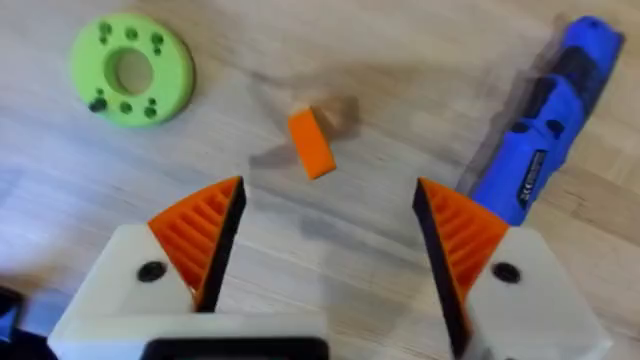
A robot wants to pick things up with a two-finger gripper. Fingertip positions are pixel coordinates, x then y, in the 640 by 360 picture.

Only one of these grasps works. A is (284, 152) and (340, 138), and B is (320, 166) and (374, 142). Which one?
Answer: A

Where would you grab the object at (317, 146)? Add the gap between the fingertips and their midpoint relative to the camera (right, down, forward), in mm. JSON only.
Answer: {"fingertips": [[283, 153], [336, 127]], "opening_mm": 43, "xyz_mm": [-10, -24, 262]}

